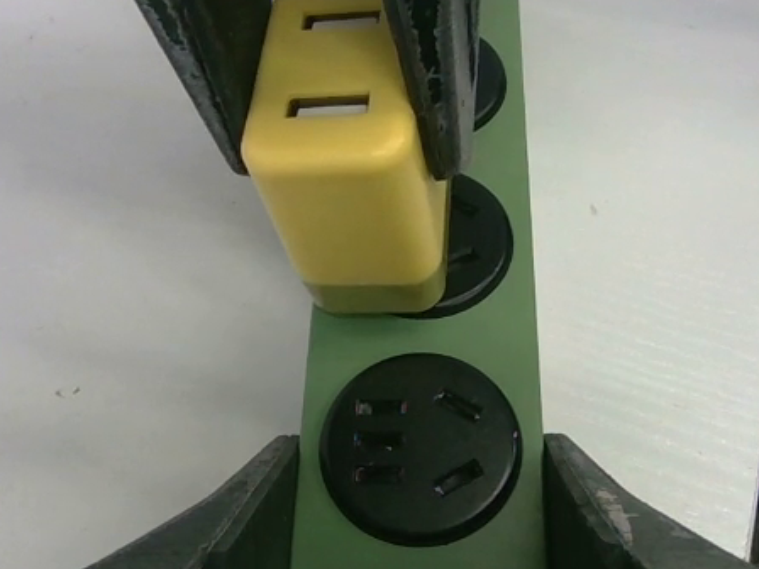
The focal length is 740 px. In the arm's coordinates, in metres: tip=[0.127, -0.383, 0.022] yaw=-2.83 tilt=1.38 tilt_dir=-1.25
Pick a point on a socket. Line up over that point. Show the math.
Socket: at (419, 441)
Going straight down, the gripper lands at: (423, 451)
Offset right in the picture ≈ -0.001 m
Offset up in the picture ≈ -0.005 m
Picture right, in the arm's axes = (cos(yaw), sin(yaw)) = (cos(-2.83), sin(-2.83)) = (-0.952, -0.307)
Picture up, in the arm's axes = (-sin(yaw), cos(yaw)) = (0.307, -0.952)
Move = offset right × picture right + offset up × picture up = -0.001 × (-0.952, -0.307) + (-0.005) × (0.307, -0.952) = (-0.001, 0.005) m
Goal = tip + move = (0.127, -0.383) + (-0.001, 0.005) = (0.126, -0.378) m
Distance to move = √((-0.001)² + 0.005²) = 0.005 m
Lined up to begin with (within 0.02 m)? 0.005 < 0.02, so yes
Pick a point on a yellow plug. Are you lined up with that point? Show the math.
Yellow plug: at (354, 197)
Going straight down, the gripper lands at: (423, 451)
Offset right in the picture ≈ -0.007 m
Offset up in the picture ≈ 0.016 m
Picture right, in the arm's axes = (cos(yaw), sin(yaw)) = (cos(-2.83), sin(-2.83)) = (-0.952, -0.307)
Picture up, in the arm's axes = (-sin(yaw), cos(yaw)) = (0.307, -0.952)
Move = offset right × picture right + offset up × picture up = -0.007 × (-0.952, -0.307) + 0.016 × (0.307, -0.952) = (0.012, -0.013) m
Goal = tip + move = (0.127, -0.383) + (0.012, -0.013) = (0.139, -0.396) m
Distance to move = √(0.012² + (-0.013)²) = 0.018 m
Lined up (within 0.02 m)? 0.018 < 0.02, so yes
